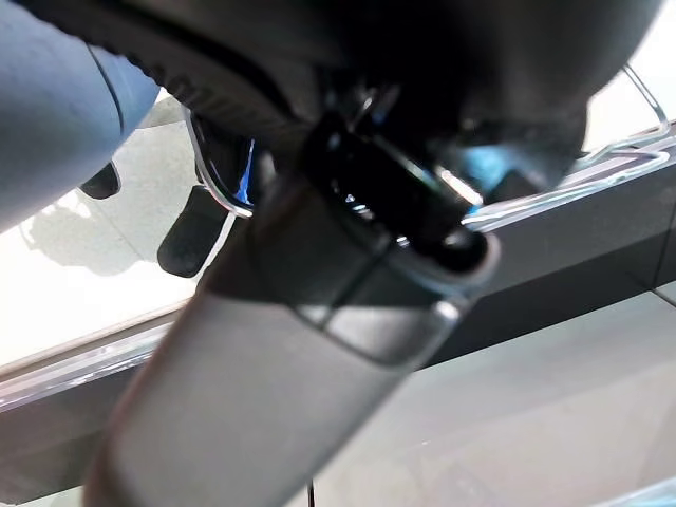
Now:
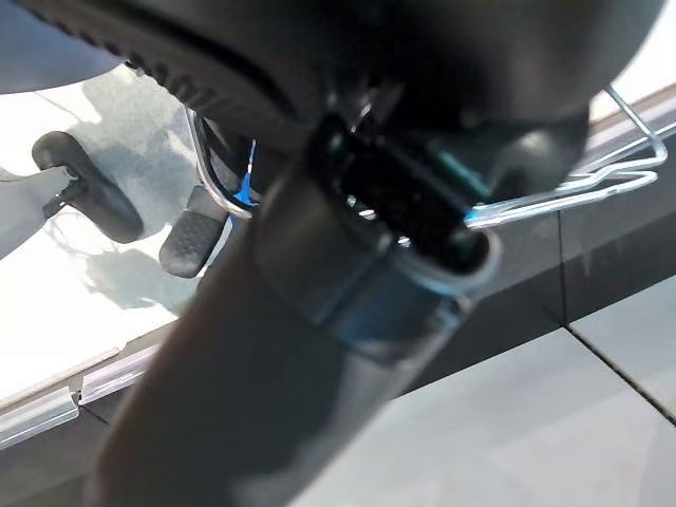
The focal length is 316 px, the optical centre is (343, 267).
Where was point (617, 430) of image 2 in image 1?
out of view
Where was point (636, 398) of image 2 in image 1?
out of view
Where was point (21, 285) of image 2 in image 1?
[177, 200]
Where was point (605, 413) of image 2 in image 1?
out of view
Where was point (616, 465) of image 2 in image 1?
out of view
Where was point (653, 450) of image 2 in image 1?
out of view
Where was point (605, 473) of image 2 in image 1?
out of view
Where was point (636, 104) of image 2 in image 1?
out of view
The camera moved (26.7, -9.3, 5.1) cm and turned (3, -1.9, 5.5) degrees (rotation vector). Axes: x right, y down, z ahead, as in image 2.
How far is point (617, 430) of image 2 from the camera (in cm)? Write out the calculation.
Same point in image 1: out of view, so can't triangulate
Depth ≈ 44.0 cm
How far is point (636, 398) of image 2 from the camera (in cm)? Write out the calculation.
Same point in image 1: out of view, so can't triangulate
Depth ≈ 45.8 cm
